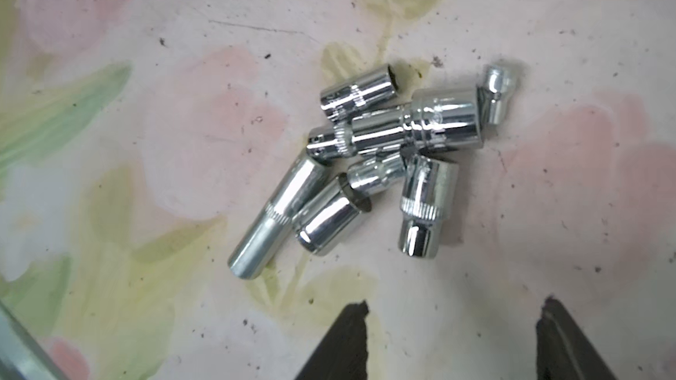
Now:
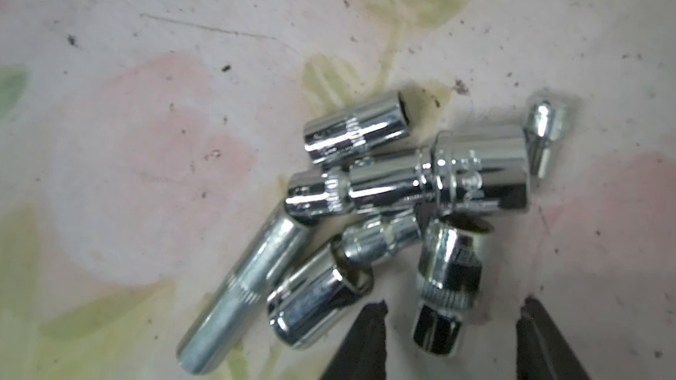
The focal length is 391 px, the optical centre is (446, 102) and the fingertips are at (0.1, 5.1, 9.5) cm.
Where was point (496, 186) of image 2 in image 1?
[454, 124]
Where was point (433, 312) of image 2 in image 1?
[414, 223]
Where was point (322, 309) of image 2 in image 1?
[334, 223]
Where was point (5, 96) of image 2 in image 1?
[116, 83]
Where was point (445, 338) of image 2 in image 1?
[423, 242]
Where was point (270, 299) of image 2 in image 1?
[295, 217]
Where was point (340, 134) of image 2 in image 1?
[346, 96]
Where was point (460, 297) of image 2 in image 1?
[434, 209]
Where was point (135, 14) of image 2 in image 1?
[205, 21]
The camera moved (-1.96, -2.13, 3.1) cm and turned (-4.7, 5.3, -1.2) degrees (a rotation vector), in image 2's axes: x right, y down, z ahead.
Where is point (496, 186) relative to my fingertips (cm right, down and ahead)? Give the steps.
Same point in image 1: (454, 124)
Lens distortion: small
Without the rotation = (454, 124) rotated by (4.7, -5.3, 1.2) degrees = (418, 92)
Parallax in y = 92 - 186 = -94 px
Pixels from centre = 92 - 102 = -10 px
Depth = (focal length * move down - pixels from centre * move ahead) / parallax = (391 * (-2.13) - (-10) * 3.1) / (-94) = (-832.83 - (-31)) / (-94) = -801.83 / (-94) = 8.5 cm
Right of the camera = (x - centre x) * depth / focal length = (496 - 446) * 8.5 / 391 = 1.1 cm
Down from the camera = (y - centre y) * depth / focal length = (186 - 102) * 8.5 / 391 = 1.8 cm
From the fingertips = (right, down, depth) - fingertips = (1.1, 1.8, 8.5) - (0.1, 5.1, 9.5) = (1.0, -3.3, -1.0) cm
Between the fingers? no
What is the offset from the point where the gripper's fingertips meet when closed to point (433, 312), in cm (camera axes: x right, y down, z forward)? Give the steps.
Same point in image 1: (414, 223)
Lens distortion: small
Without the rotation = (414, 223) rotated by (4.7, -5.3, 1.2) degrees = (376, 189)
Parallax in y = 189 - 312 = -123 px
Pixels from centre = 189 - 102 = 87 px
Depth = (focal length * move down - pixels from centre * move ahead) / parallax = (391 * (-2.13) - 87 * 3.1) / (-123) = (-832.83 - 269.7) / (-123) = -1102.53 / (-123) = 9.0 cm
Right of the camera ~ -0.3 cm
Down from the camera ~ 4.5 cm
From the fingertips = (right, down, depth) - fingertips = (-0.3, 4.5, 9.0) - (0.1, 5.1, 9.5) = (-0.4, -0.6, -0.5) cm
Between the fingers? yes
